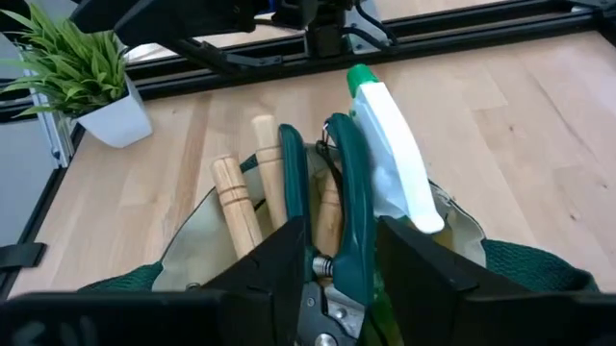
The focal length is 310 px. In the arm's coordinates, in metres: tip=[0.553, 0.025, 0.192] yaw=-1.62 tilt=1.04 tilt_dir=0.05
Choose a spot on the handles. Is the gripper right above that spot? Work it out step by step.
Handles: at (358, 252)
Where the gripper would land: (348, 277)
Gap right in the picture ≈ 0.006 m
Gap up in the picture ≈ 0.009 m
Picture right, in the arm's axes = (cos(yaw), sin(yaw)) = (cos(-1.62), sin(-1.62)) = (-0.049, -0.999)
Picture up, in the arm's axes = (-sin(yaw), cos(yaw)) = (0.999, -0.049)
Move = gap right × picture right + gap up × picture up = 0.006 × (-0.049, -0.999) + 0.009 × (0.999, -0.049) = (0.009, -0.006) m
Goal = tip + move = (0.553, 0.025) + (0.009, -0.006) = (0.562, 0.019) m
Distance to move = √(0.009² + (-0.006)²) = 0.011 m
Lined up (within 0.02 m)? 0.011 < 0.02, so yes
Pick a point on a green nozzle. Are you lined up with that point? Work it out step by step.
Green nozzle: at (360, 76)
Where the gripper would land: (348, 277)
Gap right in the picture ≈ 0.016 m
Gap up in the picture ≈ 0.085 m
Picture right, in the arm's axes = (cos(yaw), sin(yaw)) = (cos(-1.62), sin(-1.62)) = (-0.049, -0.999)
Picture up, in the arm's axes = (-sin(yaw), cos(yaw)) = (0.999, -0.049)
Move = gap right × picture right + gap up × picture up = 0.016 × (-0.049, -0.999) + 0.085 × (0.999, -0.049) = (0.084, -0.020) m
Goal = tip + move = (0.553, 0.025) + (0.084, -0.020) = (0.637, 0.005) m
Distance to move = √(0.084² + (-0.020)²) = 0.086 m
Lined up (within 0.02 m)? 0.086 ≥ 0.02, so no
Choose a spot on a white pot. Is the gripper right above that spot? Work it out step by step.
White pot: at (114, 121)
Where the gripper would land: (348, 277)
Gap right in the picture ≈ -0.269 m
Gap up in the picture ≈ 0.228 m
Picture right, in the arm's axes = (cos(yaw), sin(yaw)) = (cos(-1.62), sin(-1.62)) = (-0.049, -0.999)
Picture up, in the arm's axes = (-sin(yaw), cos(yaw)) = (0.999, -0.049)
Move = gap right × picture right + gap up × picture up = -0.269 × (-0.049, -0.999) + 0.228 × (0.999, -0.049) = (0.241, 0.258) m
Goal = tip + move = (0.553, 0.025) + (0.241, 0.258) = (0.794, 0.283) m
Distance to move = √(0.241² + 0.258²) = 0.353 m
Lined up (within 0.02 m)? 0.353 ≥ 0.02, so no
